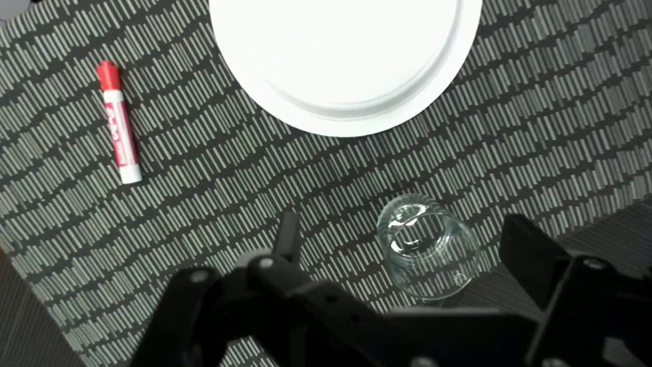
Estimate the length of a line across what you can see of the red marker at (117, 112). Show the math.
Physical size ≈ 12.1 cm
Endpoints: (106, 60), (132, 183)
Size in the image = √((132 − 106)² + (183 − 60)²) = 126 px
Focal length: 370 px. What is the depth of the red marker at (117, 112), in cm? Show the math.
Depth = focal length × physical size ÷ size in the image = 370 × 12.1 ÷ 126 = 35.5 cm
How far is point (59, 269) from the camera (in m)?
0.411
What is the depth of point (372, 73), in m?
0.374
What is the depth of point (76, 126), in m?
0.380
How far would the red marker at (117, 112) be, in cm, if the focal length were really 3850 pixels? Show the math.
Depth = focal length × physical size ÷ size in the image = 3850 × 12.1 ÷ 126 = 369.7 cm
